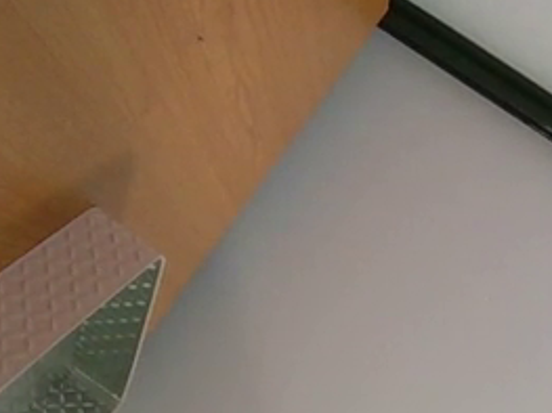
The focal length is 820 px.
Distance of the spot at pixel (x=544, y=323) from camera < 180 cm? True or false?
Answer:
True
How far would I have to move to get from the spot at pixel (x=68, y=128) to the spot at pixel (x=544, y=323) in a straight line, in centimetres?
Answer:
54.7 cm or so.
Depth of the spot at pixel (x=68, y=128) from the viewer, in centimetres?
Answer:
Maybe 41.2 cm.
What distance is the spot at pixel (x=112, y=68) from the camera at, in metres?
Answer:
The spot at pixel (x=112, y=68) sits about 0.416 m away.
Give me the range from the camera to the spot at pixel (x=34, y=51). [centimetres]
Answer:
Approximately 35.4 cm.
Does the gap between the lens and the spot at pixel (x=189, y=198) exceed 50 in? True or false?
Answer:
False
